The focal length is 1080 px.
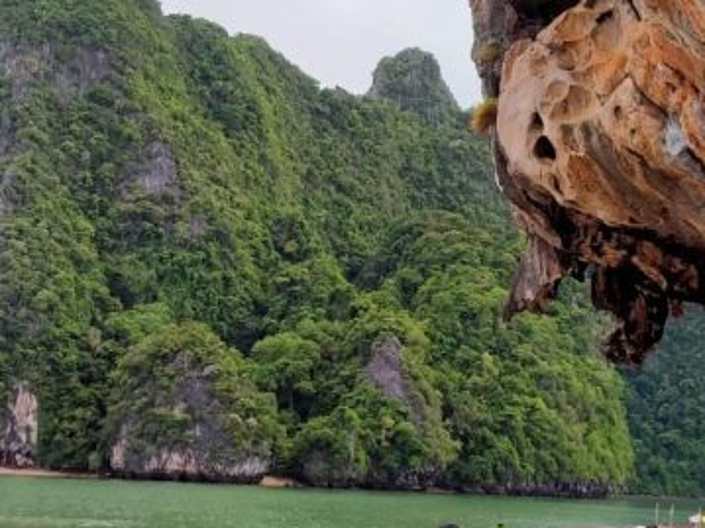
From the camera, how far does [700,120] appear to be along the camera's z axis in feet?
27.7

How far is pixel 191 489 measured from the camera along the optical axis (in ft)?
244

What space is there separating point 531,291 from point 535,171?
2821mm

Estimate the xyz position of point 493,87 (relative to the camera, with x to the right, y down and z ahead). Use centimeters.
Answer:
(163, -204, 1257)

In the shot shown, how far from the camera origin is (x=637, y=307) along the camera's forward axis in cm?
1312

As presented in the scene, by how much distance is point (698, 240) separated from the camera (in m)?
10.9

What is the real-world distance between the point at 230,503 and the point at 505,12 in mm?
50656

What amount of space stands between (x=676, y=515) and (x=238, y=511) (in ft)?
128

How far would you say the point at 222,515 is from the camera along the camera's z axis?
49013 millimetres

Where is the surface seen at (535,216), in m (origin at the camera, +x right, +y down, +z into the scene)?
(2.08, -0.53, 12.41)

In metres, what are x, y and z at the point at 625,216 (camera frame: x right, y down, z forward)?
(2.70, -0.46, 10.76)

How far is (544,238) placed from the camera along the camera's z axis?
501 inches

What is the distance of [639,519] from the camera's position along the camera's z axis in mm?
63335

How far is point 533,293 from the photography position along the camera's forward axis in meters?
13.8

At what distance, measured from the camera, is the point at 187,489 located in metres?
74.2
